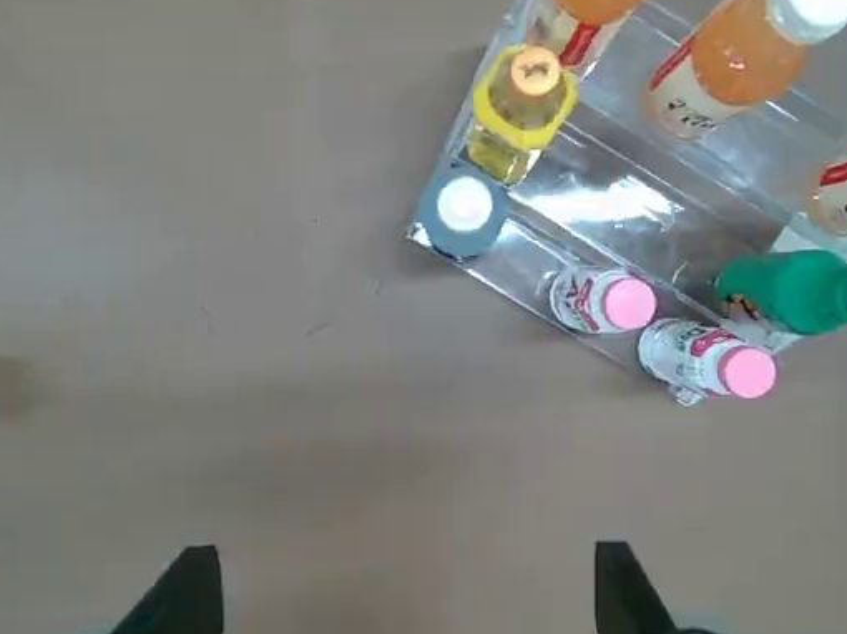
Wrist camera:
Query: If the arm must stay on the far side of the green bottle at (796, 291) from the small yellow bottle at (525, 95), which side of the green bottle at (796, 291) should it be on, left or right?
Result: right
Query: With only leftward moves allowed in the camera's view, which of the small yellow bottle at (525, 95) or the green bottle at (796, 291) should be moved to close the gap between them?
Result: the green bottle
